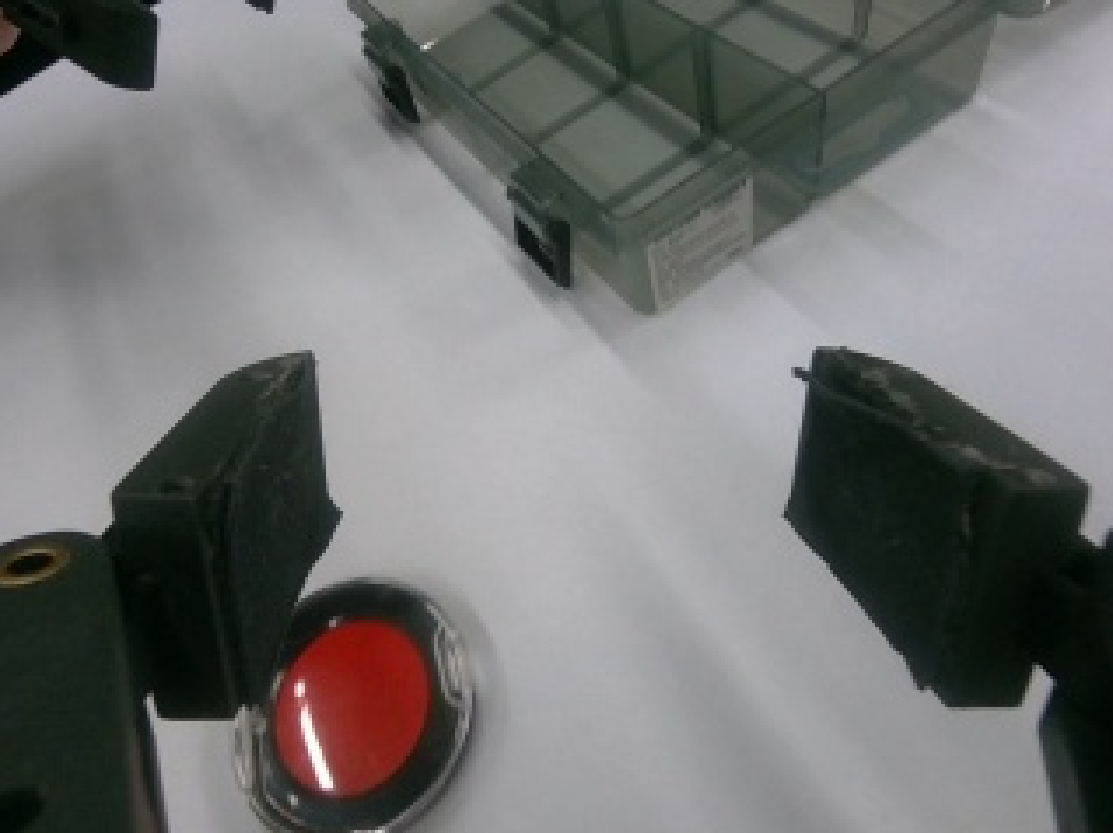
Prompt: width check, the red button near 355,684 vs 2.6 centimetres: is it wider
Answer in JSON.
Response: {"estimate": true}

